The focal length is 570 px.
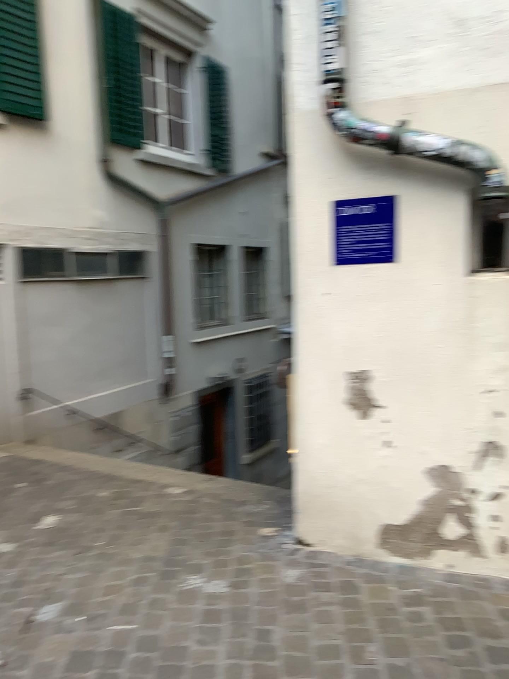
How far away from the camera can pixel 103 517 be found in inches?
120

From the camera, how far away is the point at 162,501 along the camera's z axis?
10.8ft

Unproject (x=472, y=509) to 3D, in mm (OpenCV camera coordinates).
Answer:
(916, 743, 2377)

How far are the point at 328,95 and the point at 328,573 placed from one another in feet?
6.73

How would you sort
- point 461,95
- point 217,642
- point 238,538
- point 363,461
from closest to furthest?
point 217,642 < point 461,95 < point 363,461 < point 238,538

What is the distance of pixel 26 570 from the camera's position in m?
2.47

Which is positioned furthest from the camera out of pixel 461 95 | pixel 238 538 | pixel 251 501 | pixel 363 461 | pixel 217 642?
pixel 251 501

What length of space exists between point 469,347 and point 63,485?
2626 millimetres

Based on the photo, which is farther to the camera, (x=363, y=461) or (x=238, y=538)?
(x=238, y=538)

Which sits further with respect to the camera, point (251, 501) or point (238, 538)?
point (251, 501)

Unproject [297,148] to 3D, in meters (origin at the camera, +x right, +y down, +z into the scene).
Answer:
(0.19, -0.81, 2.51)

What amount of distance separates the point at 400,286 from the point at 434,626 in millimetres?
1312

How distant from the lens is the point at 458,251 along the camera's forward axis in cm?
231

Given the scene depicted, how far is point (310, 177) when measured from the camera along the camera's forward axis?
8.23 ft

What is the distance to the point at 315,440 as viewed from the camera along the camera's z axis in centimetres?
262

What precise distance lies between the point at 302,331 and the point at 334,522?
89cm

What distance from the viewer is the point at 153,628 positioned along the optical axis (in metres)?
2.07

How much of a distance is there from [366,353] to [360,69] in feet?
3.96

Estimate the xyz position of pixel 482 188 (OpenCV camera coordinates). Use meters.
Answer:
(0.88, -0.55, 2.19)

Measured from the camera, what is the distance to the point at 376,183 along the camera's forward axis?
7.89ft

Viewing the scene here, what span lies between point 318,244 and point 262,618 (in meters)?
1.54

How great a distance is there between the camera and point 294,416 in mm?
2680
